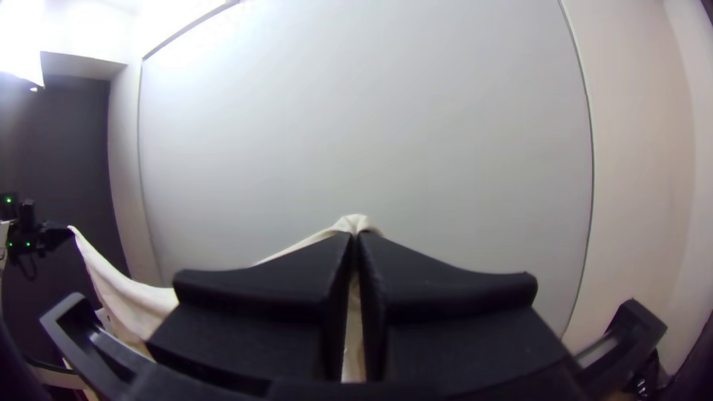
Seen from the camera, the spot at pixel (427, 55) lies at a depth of 63.0 cm.
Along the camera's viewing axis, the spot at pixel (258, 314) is 3.7 cm out.
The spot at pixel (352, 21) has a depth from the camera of 66.9 cm.
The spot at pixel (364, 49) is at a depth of 66.8 cm.
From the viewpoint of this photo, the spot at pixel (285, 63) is 72.6 cm away.
